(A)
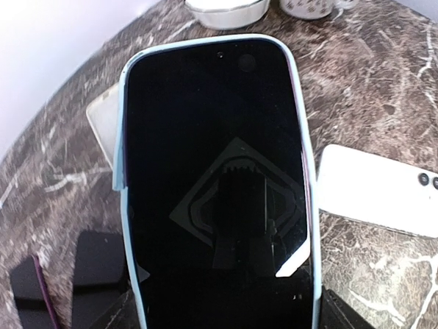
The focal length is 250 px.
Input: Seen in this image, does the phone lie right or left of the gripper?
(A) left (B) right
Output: B
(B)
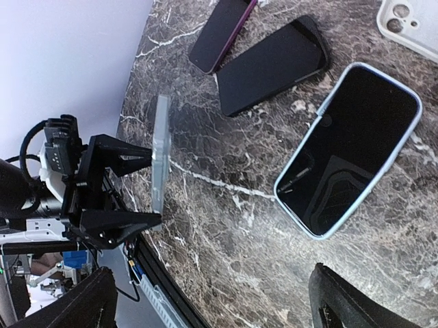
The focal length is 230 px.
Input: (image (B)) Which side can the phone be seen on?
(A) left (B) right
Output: B
